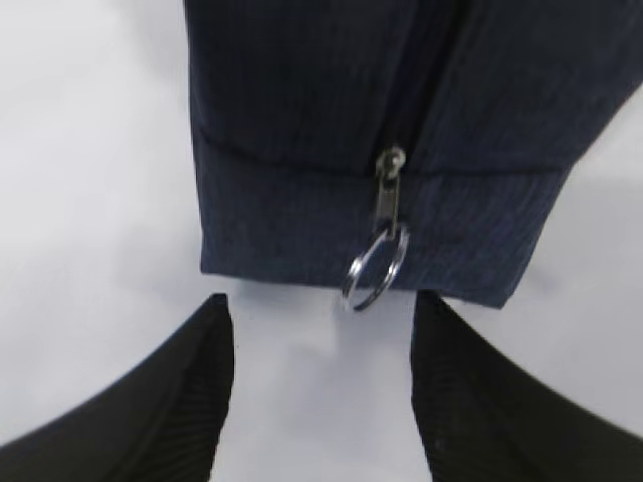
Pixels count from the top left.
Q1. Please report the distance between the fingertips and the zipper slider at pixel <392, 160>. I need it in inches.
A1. About 1.8in from the zipper slider at pixel <392, 160>.

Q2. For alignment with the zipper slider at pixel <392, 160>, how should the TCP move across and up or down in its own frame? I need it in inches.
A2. It's 0.7in to the right and 1.5in up in the gripper's frame.

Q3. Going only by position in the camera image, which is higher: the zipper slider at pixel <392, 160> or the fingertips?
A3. The zipper slider at pixel <392, 160> is higher in the camera image.

